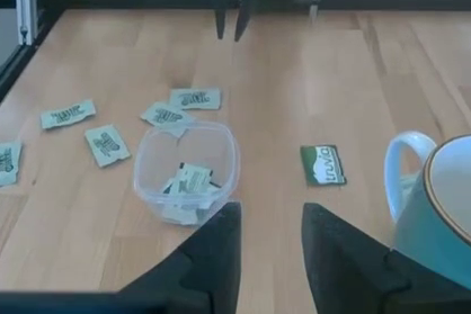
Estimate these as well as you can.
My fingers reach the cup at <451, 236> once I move 11 cm right, 5 cm down and 8 cm forward.
